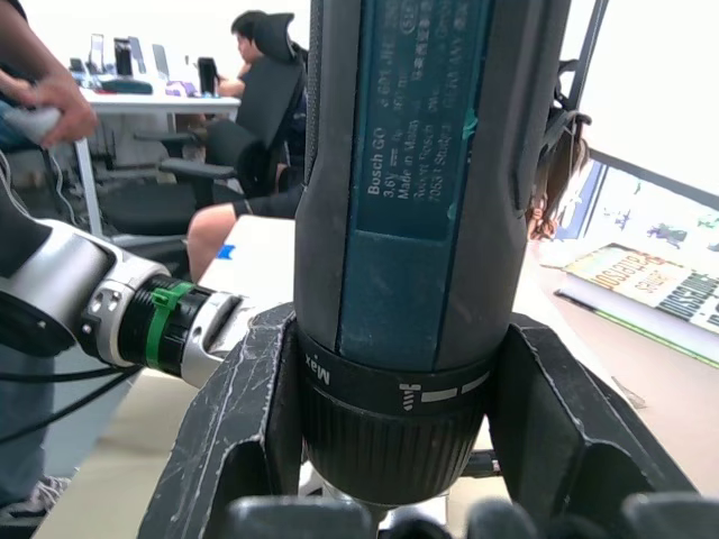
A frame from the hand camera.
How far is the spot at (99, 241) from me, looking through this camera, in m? 0.268
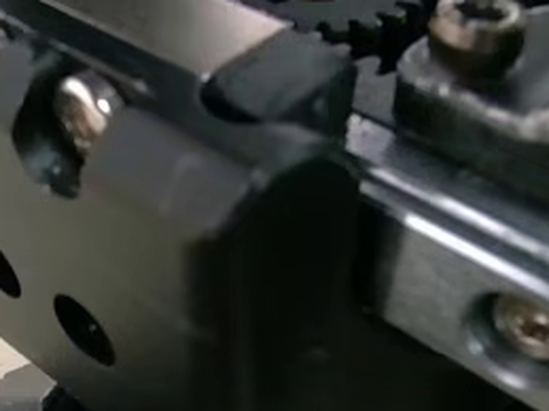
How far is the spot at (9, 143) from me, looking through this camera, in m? 0.054
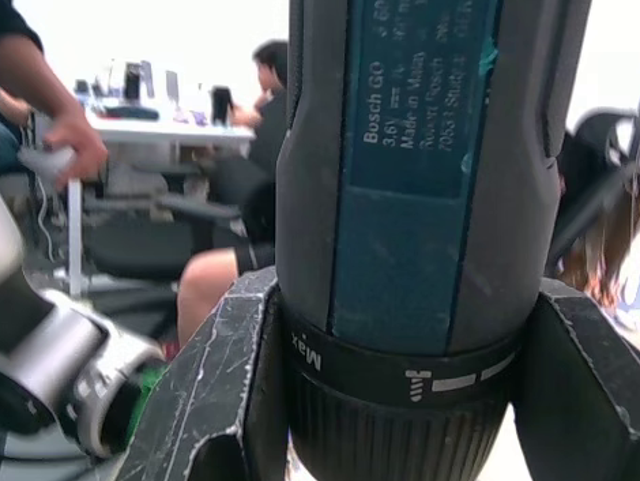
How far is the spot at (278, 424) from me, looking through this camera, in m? 0.076
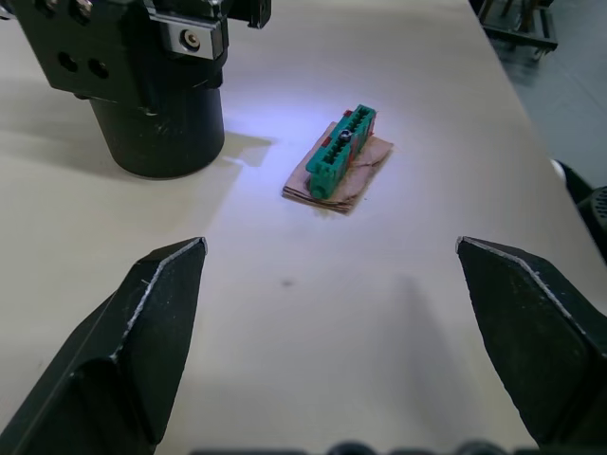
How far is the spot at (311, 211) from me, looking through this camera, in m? 0.144
